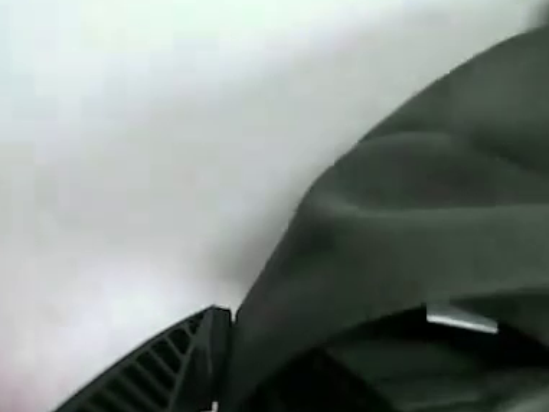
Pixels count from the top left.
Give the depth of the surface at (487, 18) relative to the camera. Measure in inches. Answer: 5.6
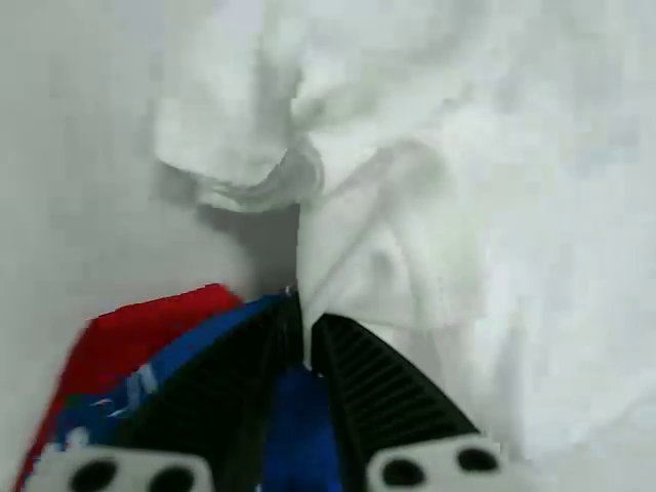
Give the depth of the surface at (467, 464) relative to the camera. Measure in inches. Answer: 3.1
